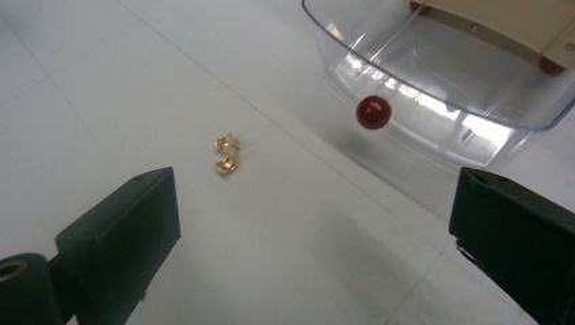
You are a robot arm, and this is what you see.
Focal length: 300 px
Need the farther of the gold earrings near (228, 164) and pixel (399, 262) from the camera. gold earrings near (228, 164)
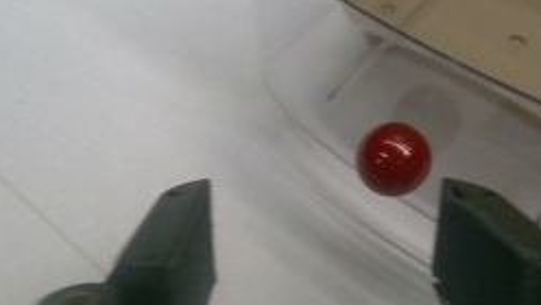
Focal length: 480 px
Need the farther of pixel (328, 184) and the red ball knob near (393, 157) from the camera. pixel (328, 184)
